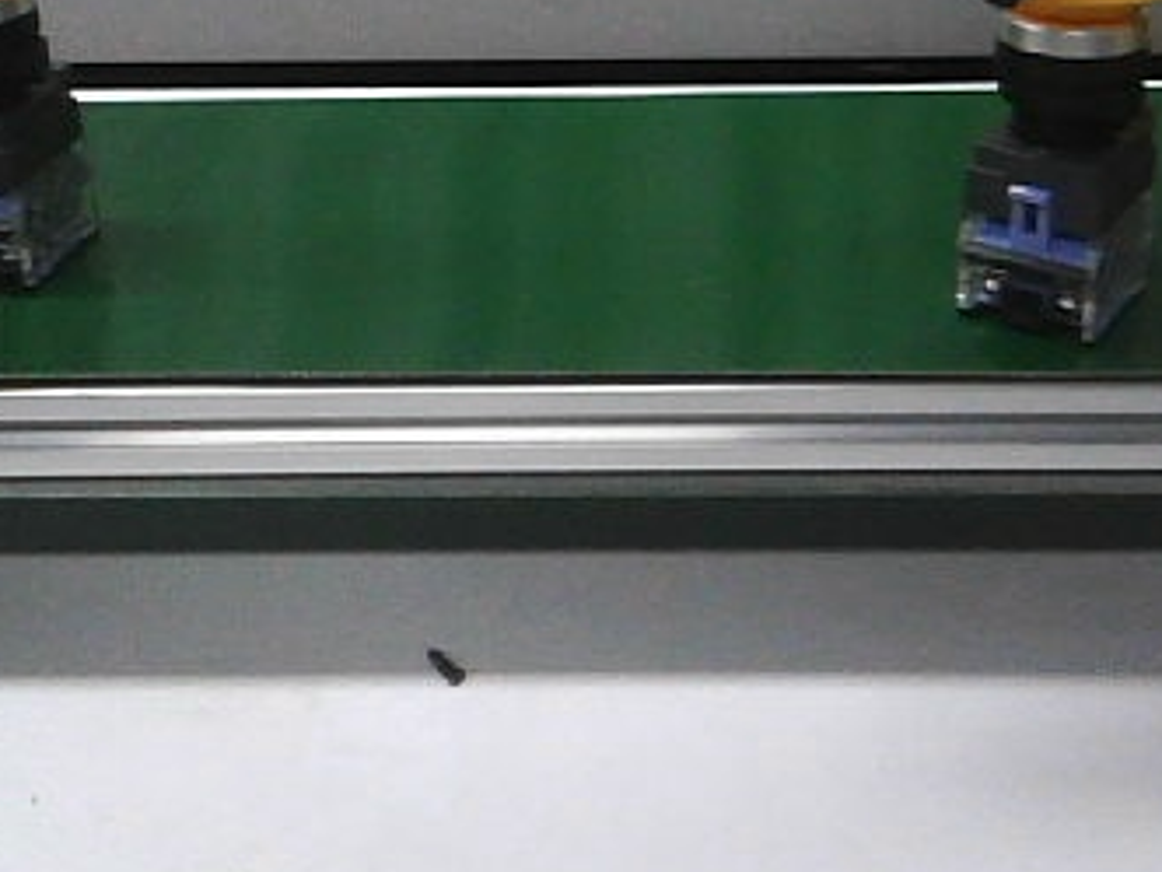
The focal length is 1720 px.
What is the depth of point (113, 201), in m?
0.42
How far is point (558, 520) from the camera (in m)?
0.41
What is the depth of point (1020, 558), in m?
0.39
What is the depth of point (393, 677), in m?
0.36
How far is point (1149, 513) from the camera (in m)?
0.41
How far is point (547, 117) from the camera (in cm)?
46.2
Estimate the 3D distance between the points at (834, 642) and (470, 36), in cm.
38.2
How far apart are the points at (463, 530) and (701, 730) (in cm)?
8.8
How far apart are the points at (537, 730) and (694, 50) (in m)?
0.39
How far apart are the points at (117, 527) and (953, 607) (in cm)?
19.7
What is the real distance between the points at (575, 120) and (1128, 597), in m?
0.18
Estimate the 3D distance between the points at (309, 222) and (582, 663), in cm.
12.1
